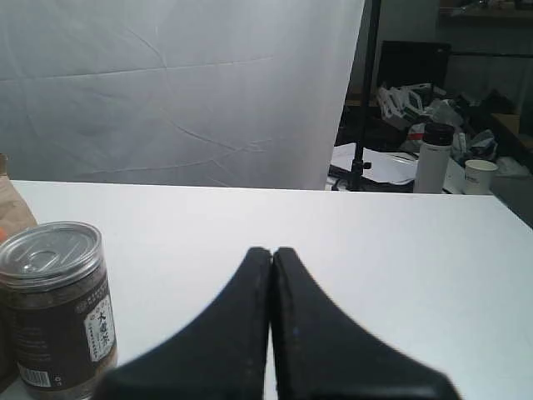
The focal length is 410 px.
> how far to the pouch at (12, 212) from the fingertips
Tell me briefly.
Straight-line range from the fingertips to the pouch at (12, 212): 12.1in.
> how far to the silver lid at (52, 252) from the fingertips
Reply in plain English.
Straight-line range from the fingertips to the silver lid at (52, 252): 9.3in.
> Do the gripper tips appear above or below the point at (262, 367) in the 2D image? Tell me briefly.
In the 2D image, the gripper tips are above the point at (262, 367).
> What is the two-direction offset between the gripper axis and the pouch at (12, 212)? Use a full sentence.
Aligning the claw with the pouch at (12, 212) in the gripper frame takes 8.2in to the left and 2.7in down.
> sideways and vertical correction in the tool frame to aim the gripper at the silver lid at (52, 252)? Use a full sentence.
To line the gripper up with the silver lid at (52, 252) in its own frame, it should move 6.0in to the left and 3.0in down.
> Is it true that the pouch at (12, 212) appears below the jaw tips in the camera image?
No.
